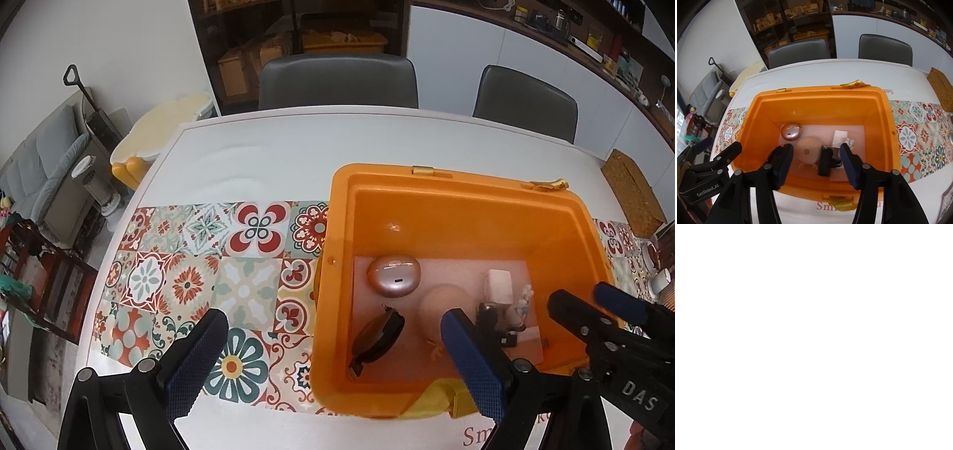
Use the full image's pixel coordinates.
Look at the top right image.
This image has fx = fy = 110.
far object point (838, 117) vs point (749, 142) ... point (838, 117)
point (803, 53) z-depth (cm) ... 51.6
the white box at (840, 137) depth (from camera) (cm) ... 25.7
